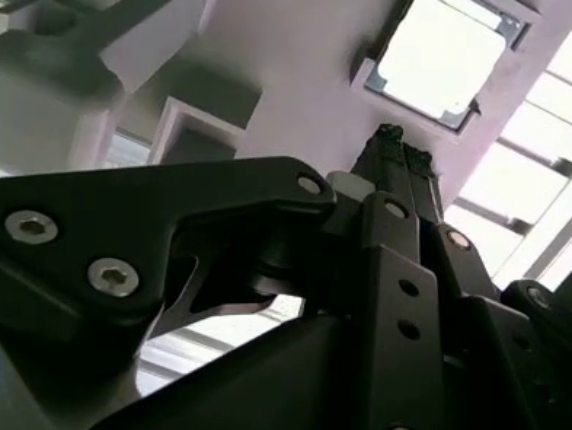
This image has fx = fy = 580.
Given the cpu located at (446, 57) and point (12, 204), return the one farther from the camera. the cpu located at (446, 57)
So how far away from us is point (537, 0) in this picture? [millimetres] 228mm
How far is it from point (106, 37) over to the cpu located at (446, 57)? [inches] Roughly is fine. 6in
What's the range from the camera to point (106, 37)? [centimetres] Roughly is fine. 15cm
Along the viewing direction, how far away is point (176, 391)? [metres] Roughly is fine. 0.07m
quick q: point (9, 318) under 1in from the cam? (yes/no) no
